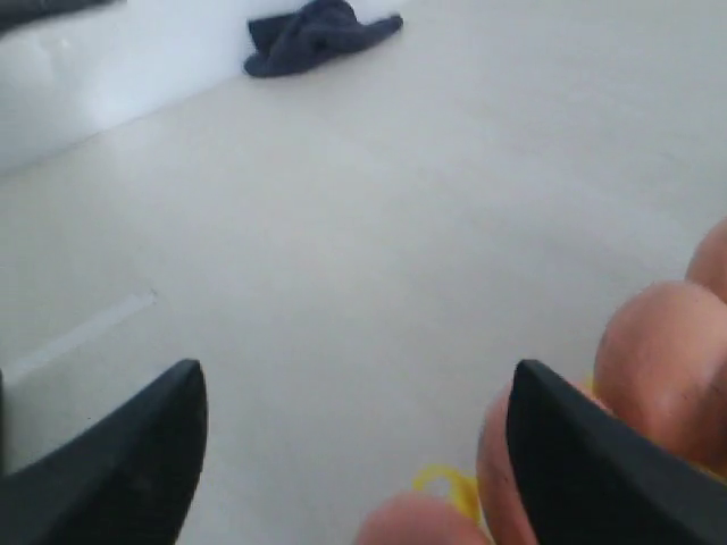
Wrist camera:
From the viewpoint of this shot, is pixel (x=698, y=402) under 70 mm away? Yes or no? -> No
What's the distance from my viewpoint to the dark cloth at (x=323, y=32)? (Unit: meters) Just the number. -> 0.694
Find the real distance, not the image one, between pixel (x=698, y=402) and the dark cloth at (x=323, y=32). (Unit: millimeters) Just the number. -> 645
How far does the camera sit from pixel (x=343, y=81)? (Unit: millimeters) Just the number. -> 648
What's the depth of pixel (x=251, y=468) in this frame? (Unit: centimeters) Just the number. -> 24.7
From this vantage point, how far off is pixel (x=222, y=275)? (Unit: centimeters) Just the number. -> 37.8
